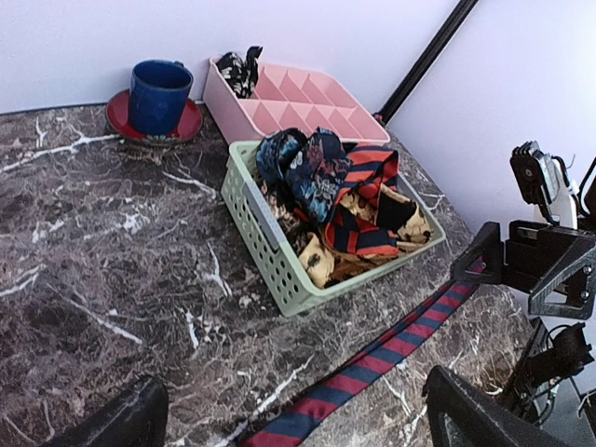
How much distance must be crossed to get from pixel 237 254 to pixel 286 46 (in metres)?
0.427

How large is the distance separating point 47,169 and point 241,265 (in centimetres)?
28.6

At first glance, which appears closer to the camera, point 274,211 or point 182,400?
point 182,400

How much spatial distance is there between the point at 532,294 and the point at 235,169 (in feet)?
1.088

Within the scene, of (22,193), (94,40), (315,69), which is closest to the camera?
(22,193)

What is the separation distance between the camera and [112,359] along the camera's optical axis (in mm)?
246

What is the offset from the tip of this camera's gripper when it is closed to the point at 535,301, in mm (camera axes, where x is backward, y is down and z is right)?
(-81, -1, 169)

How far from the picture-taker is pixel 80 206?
32.1cm

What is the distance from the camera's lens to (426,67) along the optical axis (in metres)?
0.776

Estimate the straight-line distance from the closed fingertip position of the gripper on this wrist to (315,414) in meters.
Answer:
0.235

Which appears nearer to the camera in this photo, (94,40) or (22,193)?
(22,193)

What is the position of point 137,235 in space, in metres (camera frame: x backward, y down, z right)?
(-0.336, 0.012, -0.174)

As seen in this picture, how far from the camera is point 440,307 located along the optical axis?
474 millimetres

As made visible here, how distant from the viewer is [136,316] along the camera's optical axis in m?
0.282

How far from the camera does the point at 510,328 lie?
21.12 inches

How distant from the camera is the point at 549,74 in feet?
1.711

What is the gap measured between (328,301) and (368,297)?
68 millimetres

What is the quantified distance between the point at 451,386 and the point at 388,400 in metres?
0.320

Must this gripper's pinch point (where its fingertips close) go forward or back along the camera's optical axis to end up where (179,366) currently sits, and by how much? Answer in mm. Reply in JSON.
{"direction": "forward", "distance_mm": 180}

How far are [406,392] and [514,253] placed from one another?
0.220 m

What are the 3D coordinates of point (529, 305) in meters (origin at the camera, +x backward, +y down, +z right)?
(-0.175, 0.057, 0.167)

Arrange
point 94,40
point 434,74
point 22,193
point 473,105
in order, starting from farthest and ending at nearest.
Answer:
point 434,74, point 473,105, point 94,40, point 22,193

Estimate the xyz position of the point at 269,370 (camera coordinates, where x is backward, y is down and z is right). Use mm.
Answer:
(-309, 151, -21)

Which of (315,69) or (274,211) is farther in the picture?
(315,69)

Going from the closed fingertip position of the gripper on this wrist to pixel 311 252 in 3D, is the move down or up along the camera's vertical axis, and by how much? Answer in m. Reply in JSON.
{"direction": "up", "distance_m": 0.027}

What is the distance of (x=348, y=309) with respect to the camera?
40.1 cm

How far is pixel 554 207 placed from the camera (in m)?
0.223
